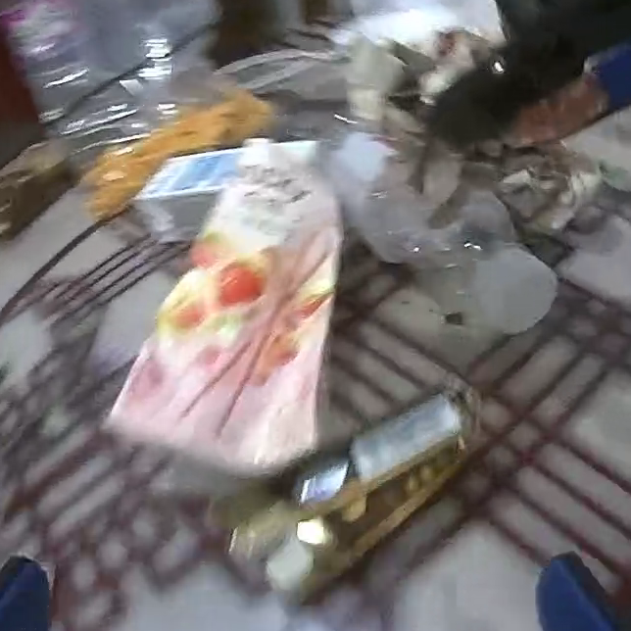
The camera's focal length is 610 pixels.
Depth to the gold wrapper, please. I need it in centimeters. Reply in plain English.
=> The range from the camera to the gold wrapper is 17.8 cm.
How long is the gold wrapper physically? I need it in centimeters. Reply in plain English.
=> The overall length of the gold wrapper works out to 9.3 cm.
